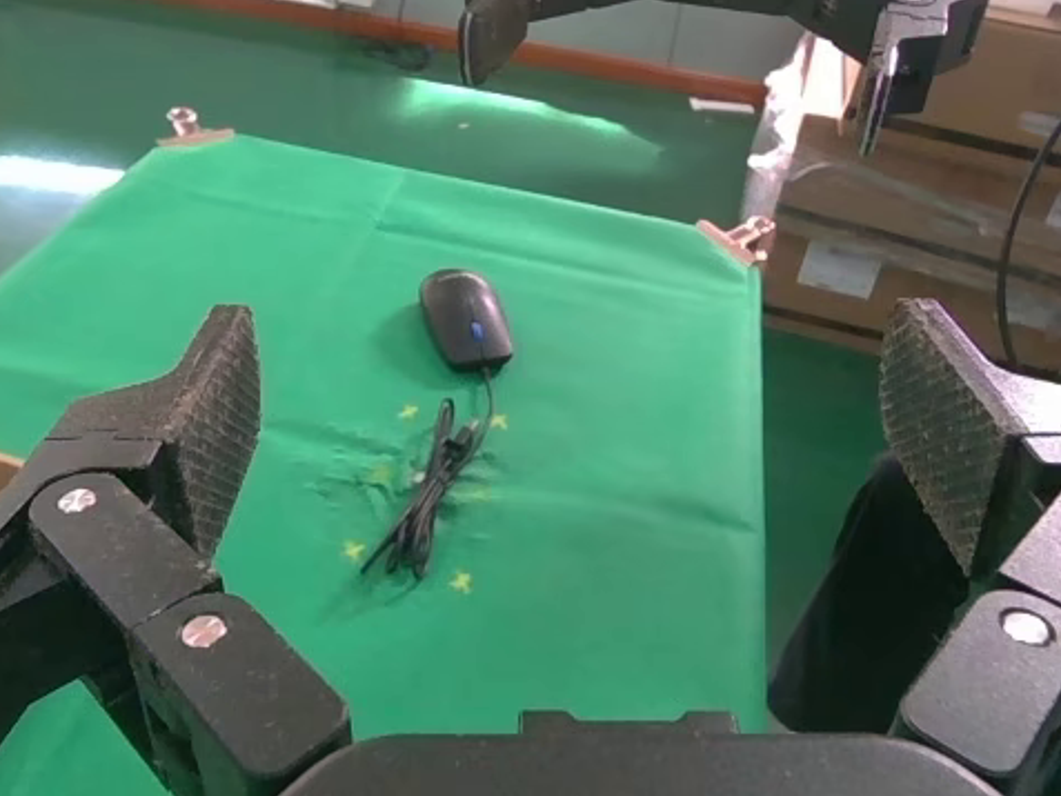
the dark mouse distance to camera - 730mm
the dark mouse - width - 60mm
